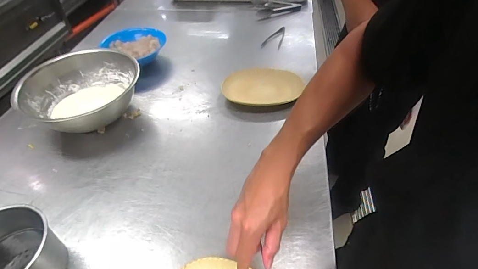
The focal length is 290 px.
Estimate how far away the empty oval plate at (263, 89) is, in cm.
85.9
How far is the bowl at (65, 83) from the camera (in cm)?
79.9
